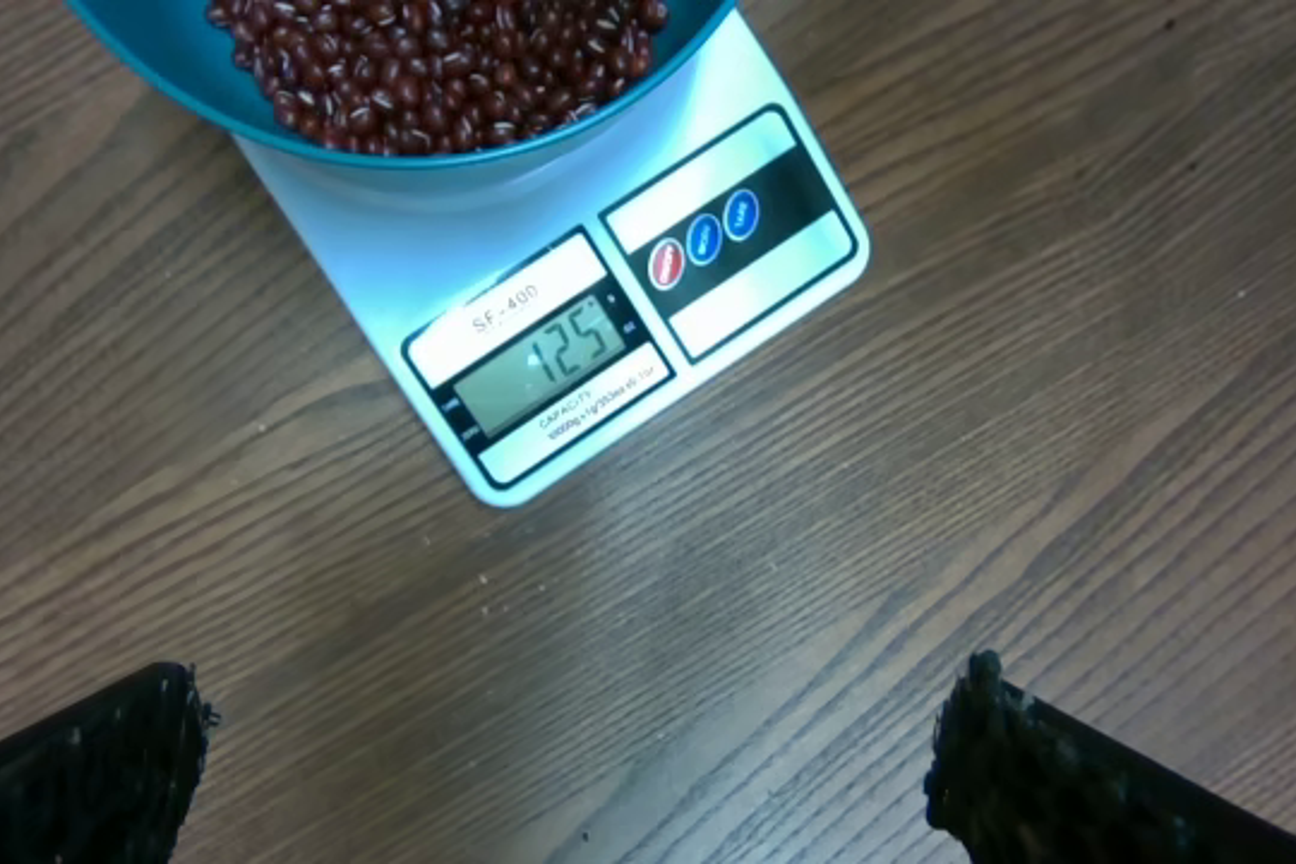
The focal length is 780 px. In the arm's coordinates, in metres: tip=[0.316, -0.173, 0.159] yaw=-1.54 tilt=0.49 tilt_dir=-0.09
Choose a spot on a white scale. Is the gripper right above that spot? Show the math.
White scale: at (558, 296)
Going straight down, the gripper lands at: (549, 548)
Error right in the picture ≈ 0.000 m
Error up in the picture ≈ 0.081 m
Picture right, in the arm's axes = (cos(yaw), sin(yaw)) = (cos(-1.54), sin(-1.54)) = (0.031, -1.000)
Picture up, in the arm's axes = (-sin(yaw), cos(yaw)) = (1.000, 0.031)
Move = error right × picture right + error up × picture up = 0.000 × (0.031, -1.000) + 0.081 × (1.000, 0.031) = (0.081, 0.003) m
New position = tip + move = (0.316, -0.173) + (0.081, 0.003) = (0.397, -0.170) m
Distance to move = √(0.081² + 0.003²) = 0.081 m
Lined up (within 0.02 m)? 0.081 ≥ 0.02, so no
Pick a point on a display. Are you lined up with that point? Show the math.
Display: at (572, 344)
Going straight down, the gripper lands at: (549, 548)
Error right in the picture ≈ 0.006 m
Error up in the picture ≈ 0.067 m
Picture right, in the arm's axes = (cos(yaw), sin(yaw)) = (cos(-1.54), sin(-1.54)) = (0.031, -1.000)
Picture up, in the arm's axes = (-sin(yaw), cos(yaw)) = (1.000, 0.031)
Move = error right × picture right + error up × picture up = 0.006 × (0.031, -1.000) + 0.067 × (1.000, 0.031) = (0.067, -0.004) m
New position = tip + move = (0.316, -0.173) + (0.067, -0.004) = (0.383, -0.177) m
Distance to move = √(0.067² + (-0.004)²) = 0.067 m
Lined up (within 0.02 m)? 0.067 ≥ 0.02, so no
